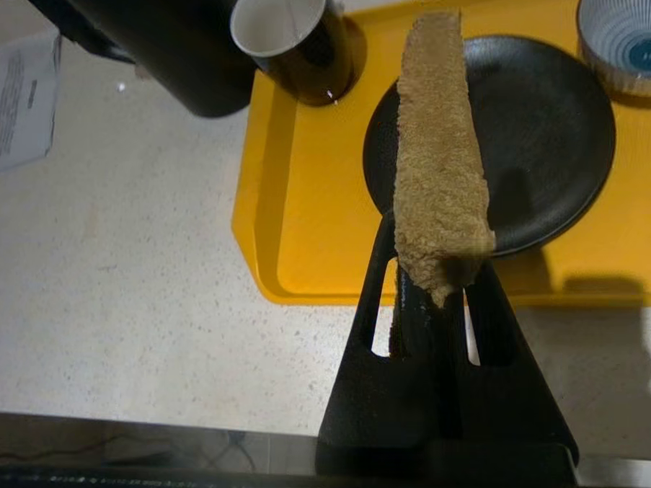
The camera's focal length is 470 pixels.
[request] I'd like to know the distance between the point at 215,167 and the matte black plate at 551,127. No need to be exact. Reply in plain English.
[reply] The 3D distance between the point at 215,167 and the matte black plate at 551,127 comes to 0.33 metres.
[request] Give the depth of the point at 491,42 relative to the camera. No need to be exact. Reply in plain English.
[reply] The range from the camera to the point at 491,42 is 0.38 metres.
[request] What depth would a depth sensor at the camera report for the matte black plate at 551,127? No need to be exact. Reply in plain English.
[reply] The z-distance from the camera to the matte black plate at 551,127 is 0.35 metres.
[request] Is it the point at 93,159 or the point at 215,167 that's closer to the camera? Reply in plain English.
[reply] Between the point at 93,159 and the point at 215,167, the one that comes first in depth is the point at 215,167.
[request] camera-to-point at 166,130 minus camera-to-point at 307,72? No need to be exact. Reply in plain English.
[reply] How much farther the point at 166,130 is than the point at 307,72 from the camera: 0.14 metres.
